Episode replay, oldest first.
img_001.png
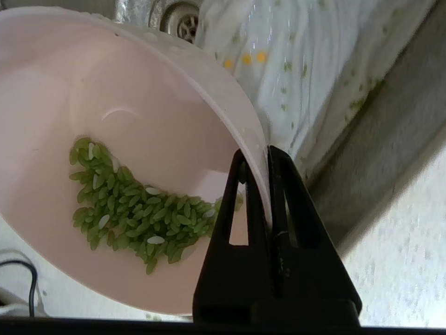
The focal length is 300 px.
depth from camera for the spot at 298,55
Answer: 14.5 inches
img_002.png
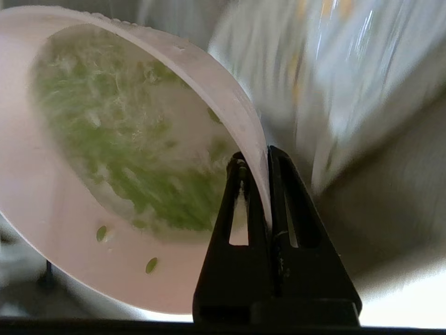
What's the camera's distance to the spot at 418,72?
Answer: 12.6 inches
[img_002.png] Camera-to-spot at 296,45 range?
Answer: 13.8 inches
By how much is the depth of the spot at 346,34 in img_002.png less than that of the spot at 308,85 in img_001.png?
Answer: 2.0 inches
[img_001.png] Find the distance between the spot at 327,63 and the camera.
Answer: 14.1 inches
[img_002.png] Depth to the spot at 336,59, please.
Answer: 13.6 inches
